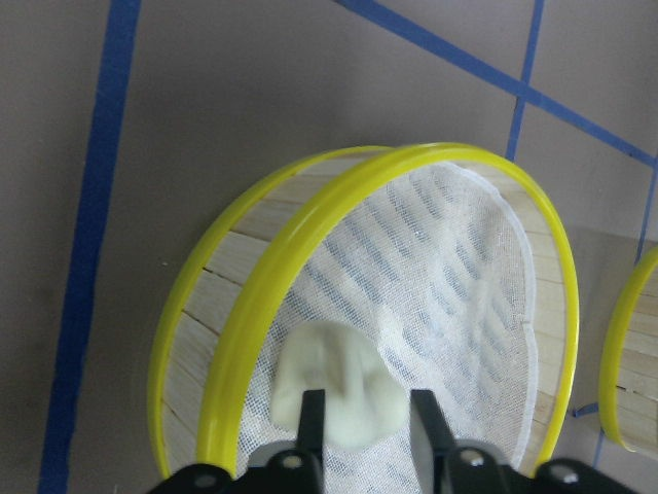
Could you estimate how far the surface at (215, 62) is from the camera? I need it in meters. Return JSON.
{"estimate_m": 0.190}
Could you estimate how far the surface at (282, 190) is from the camera? I need it in meters. Return JSON.
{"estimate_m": 0.190}
Could you estimate how far the surface at (574, 65) is from the camera? I need it in meters. Return JSON.
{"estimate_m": 0.345}
Could you estimate how far the surface at (422, 395) is from the camera? I need it in meters. Return JSON.
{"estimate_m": 0.141}
Could you estimate how far the surface at (407, 244) is from the camera? I need it in meters. Return JSON.
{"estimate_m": 0.231}
Could you estimate how far the surface at (631, 173) is from the camera? I need it in meters. Return JSON.
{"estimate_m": 0.425}
Report the depth value at the surface at (297, 451). I need it in meters. Return JSON.
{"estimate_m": 0.109}
